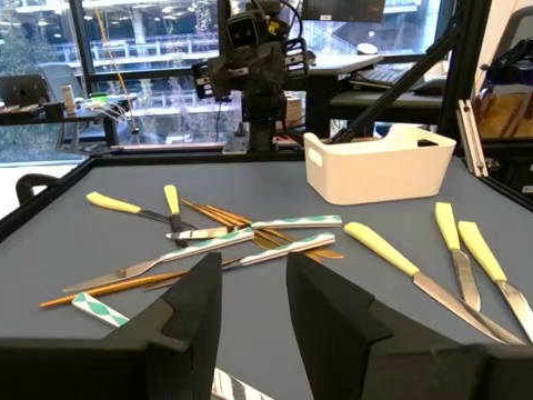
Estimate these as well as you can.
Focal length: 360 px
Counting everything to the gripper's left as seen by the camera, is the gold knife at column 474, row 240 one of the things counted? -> no
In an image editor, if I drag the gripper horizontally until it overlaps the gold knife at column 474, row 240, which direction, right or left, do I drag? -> right
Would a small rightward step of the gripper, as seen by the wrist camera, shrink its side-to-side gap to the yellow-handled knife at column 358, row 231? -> yes
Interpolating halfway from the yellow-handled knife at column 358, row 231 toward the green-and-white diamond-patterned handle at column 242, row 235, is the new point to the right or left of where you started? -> left
